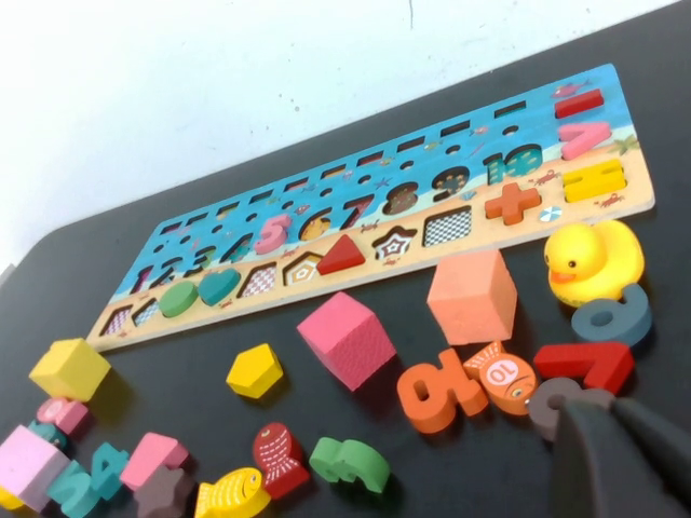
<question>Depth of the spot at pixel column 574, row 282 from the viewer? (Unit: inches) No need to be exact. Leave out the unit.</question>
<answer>11</answer>
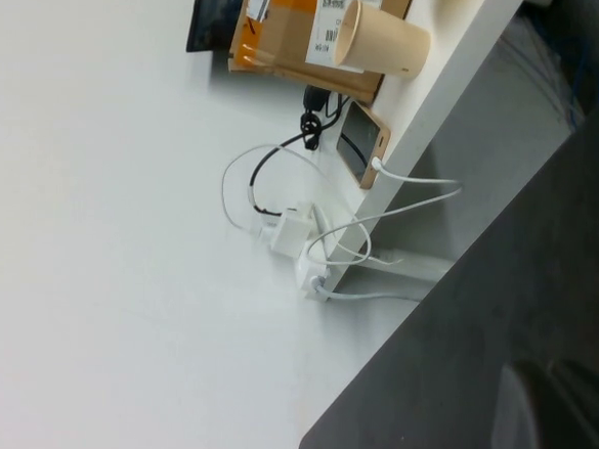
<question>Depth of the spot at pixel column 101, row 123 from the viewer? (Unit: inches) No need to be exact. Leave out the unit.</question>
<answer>33</answer>
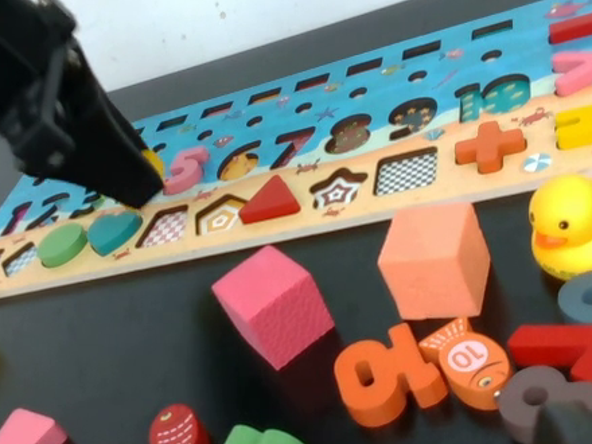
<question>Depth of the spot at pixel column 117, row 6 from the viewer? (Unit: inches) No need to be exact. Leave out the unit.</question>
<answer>23</answer>
